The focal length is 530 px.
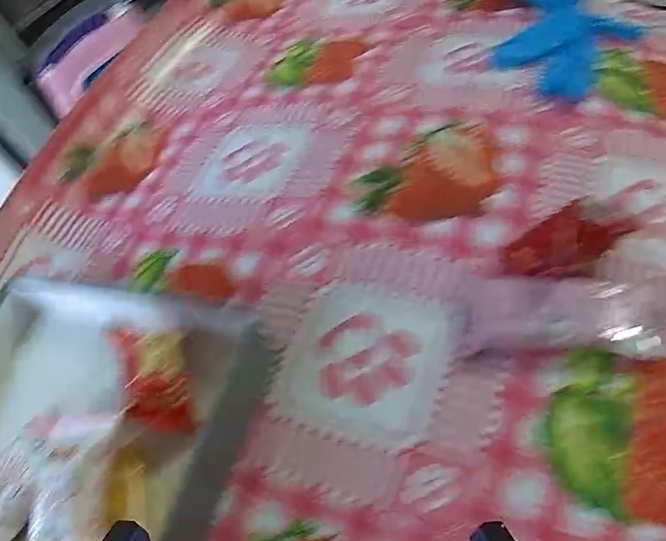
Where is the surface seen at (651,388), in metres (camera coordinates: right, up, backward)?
(0.133, -0.042, -0.188)

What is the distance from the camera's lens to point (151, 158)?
39.1 centimetres

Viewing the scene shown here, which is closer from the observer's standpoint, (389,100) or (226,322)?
(226,322)

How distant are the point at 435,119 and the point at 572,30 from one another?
13.0 cm

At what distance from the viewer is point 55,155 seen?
1.188ft

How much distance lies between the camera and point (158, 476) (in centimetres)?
22.4

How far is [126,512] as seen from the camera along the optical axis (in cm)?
20.3

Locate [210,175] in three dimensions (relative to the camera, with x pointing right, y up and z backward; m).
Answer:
(-0.082, 0.067, -0.351)

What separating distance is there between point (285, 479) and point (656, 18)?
1.433ft

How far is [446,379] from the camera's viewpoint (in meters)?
0.217

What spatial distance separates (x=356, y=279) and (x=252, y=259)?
6.4 centimetres

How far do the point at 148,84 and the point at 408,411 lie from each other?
366 mm

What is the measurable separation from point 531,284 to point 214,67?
357mm

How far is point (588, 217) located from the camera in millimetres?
212

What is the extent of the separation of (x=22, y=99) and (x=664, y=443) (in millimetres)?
1230

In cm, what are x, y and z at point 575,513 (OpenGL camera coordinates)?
(9.4, -8.7, -16.9)

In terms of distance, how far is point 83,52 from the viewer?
1.013 m

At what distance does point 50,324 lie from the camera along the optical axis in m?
0.312

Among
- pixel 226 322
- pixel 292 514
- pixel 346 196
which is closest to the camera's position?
pixel 292 514

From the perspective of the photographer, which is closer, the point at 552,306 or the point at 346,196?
the point at 552,306

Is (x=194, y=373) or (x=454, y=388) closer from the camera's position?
(x=454, y=388)

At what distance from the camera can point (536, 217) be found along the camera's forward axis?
254 millimetres

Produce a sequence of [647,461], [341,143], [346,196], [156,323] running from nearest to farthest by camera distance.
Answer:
[647,461]
[156,323]
[346,196]
[341,143]
